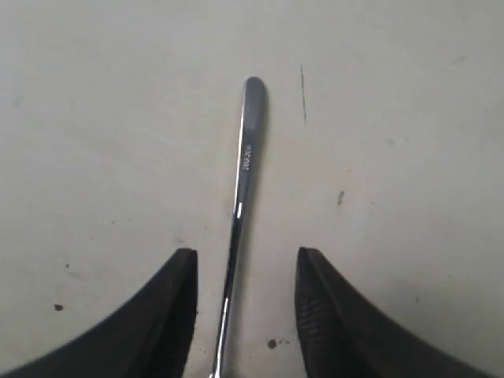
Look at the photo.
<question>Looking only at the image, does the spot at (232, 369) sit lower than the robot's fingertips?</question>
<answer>Yes.</answer>
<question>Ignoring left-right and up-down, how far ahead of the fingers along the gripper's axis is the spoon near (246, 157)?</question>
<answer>Around 81 mm.</answer>
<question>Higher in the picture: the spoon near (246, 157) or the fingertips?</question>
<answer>The spoon near (246, 157).</answer>
